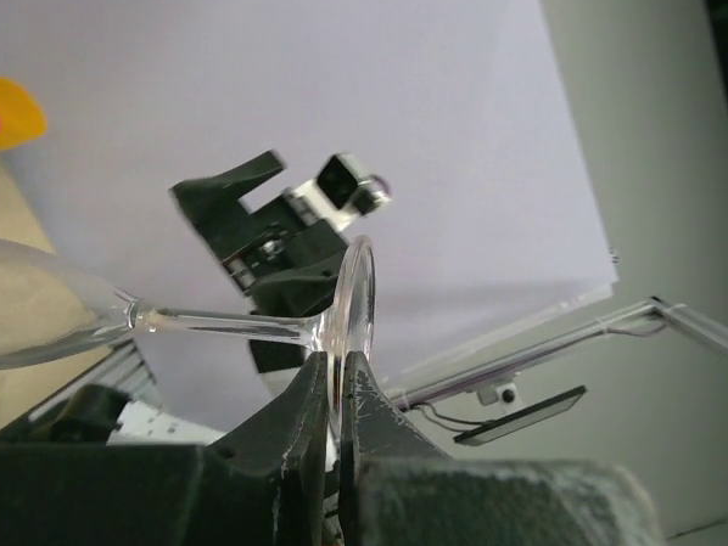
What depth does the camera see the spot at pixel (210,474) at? 1.5 inches.
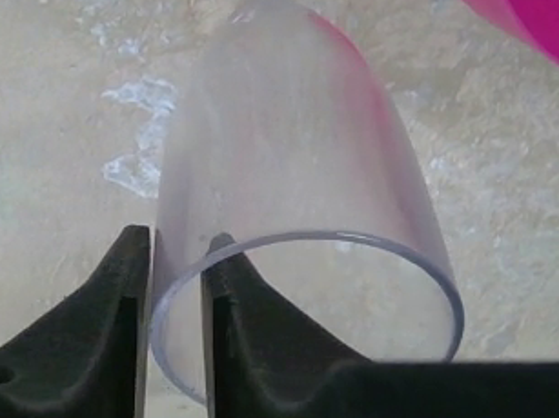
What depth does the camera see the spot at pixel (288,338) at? 3.5 inches.
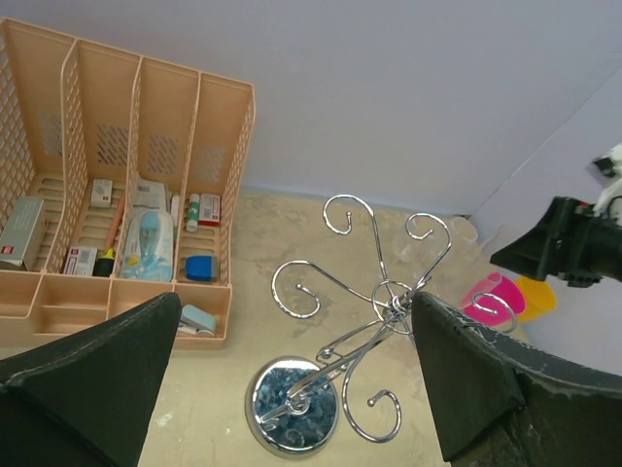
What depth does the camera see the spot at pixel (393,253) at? 34.6 inches.
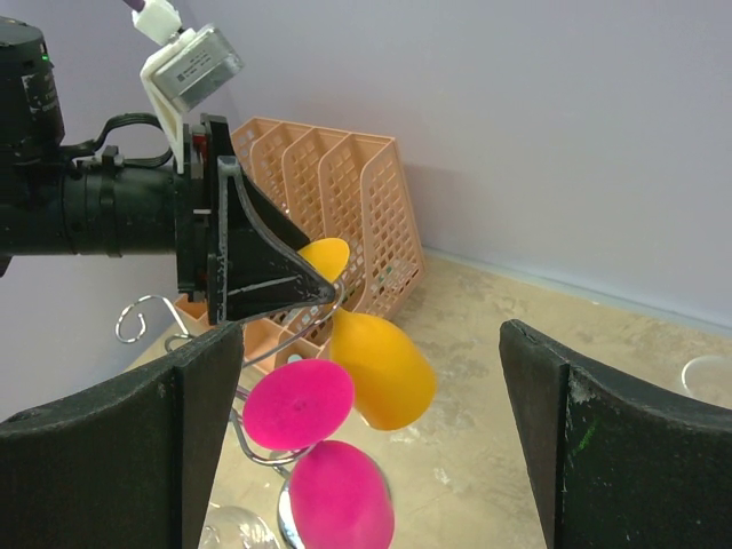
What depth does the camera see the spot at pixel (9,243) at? 9.4 inches.
